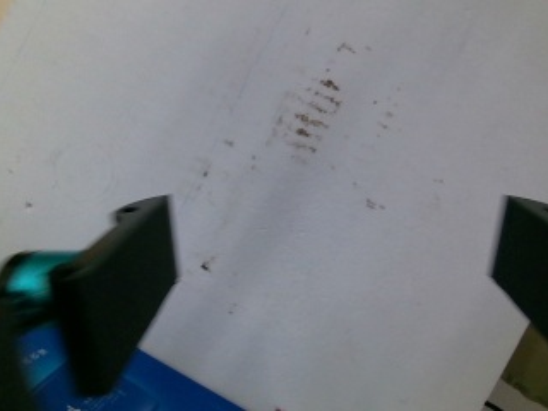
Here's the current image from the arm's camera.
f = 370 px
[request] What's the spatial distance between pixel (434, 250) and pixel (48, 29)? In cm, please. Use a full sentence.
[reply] From pixel (434, 250) to pixel (48, 29) it is 36.6 cm.
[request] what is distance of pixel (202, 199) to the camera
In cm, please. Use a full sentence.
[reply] From the viewpoint of this photo, pixel (202, 199) is 30.8 cm away.
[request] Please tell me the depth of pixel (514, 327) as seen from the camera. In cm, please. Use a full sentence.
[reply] Looking through the camera, pixel (514, 327) is about 29.0 cm away.
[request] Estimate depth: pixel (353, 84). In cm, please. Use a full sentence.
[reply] Seen from the camera, pixel (353, 84) lies at a depth of 29.9 cm.
